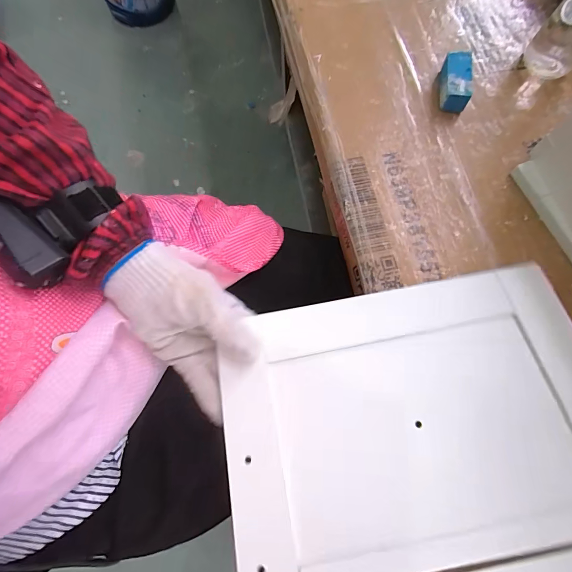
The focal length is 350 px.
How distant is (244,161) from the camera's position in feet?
3.958

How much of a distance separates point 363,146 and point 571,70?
233 mm

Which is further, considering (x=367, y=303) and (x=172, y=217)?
(x=172, y=217)

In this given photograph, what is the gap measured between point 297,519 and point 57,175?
11.82 inches

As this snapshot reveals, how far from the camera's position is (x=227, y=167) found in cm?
122.5

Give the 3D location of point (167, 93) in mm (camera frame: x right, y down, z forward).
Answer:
(-438, -714, 1300)

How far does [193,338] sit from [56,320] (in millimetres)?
102

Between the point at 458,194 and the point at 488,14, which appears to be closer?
the point at 458,194

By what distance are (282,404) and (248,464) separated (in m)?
0.049

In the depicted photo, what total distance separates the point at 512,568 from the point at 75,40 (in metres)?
1.778

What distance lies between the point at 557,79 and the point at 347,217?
279 mm

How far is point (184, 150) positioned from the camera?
1.247 m

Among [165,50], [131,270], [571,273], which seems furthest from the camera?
[165,50]

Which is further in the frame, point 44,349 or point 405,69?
point 405,69

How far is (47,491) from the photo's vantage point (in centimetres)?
25.6

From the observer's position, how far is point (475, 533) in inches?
8.95

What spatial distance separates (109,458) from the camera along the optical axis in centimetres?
29.2

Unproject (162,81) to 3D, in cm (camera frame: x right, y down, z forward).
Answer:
(-46.3, -76.8, 131.4)

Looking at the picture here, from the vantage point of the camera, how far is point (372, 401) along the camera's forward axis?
272mm

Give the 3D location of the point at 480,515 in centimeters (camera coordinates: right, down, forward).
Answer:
(12.9, 15.2, 23.2)

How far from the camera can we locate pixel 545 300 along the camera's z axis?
11.33 inches

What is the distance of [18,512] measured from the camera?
25.0 centimetres

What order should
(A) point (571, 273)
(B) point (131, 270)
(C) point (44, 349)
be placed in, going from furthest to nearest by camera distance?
(A) point (571, 273) → (B) point (131, 270) → (C) point (44, 349)
